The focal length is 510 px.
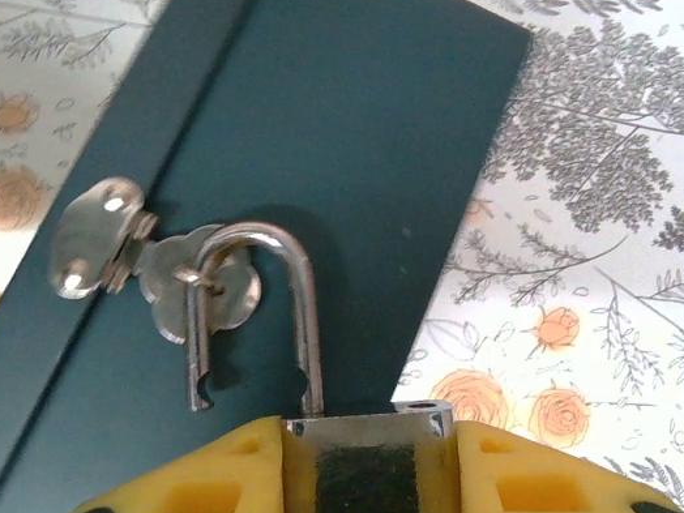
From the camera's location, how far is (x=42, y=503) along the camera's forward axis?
93 mm

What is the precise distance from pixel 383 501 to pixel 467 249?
0.170 meters

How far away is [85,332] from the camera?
96 mm

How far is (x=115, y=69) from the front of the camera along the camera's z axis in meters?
0.235

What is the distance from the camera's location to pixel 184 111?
0.331 feet

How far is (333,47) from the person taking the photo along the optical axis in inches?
3.99

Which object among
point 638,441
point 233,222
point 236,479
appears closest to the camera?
point 236,479

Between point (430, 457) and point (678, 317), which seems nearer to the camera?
point (430, 457)

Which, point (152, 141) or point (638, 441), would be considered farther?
point (638, 441)

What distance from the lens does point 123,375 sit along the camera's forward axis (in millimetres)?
95

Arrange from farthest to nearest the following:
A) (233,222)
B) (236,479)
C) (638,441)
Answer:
(638,441) → (233,222) → (236,479)

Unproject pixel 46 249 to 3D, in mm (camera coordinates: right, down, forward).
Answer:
(-56, -1, 98)

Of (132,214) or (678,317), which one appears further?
(678,317)

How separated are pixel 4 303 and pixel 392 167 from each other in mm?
78

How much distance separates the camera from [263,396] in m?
0.095

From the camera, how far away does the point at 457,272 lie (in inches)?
9.00

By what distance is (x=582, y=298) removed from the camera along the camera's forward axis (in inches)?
9.01

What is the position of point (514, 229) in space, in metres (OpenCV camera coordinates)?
(0.080, -0.013, 0.232)

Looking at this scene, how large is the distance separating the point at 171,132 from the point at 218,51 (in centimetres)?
1.9

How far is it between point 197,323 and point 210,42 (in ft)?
0.185

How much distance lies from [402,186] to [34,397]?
0.079 meters

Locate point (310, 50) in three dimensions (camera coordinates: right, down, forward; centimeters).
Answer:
(-0.6, -4.1, 10.2)

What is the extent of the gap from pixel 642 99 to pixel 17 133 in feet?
0.962
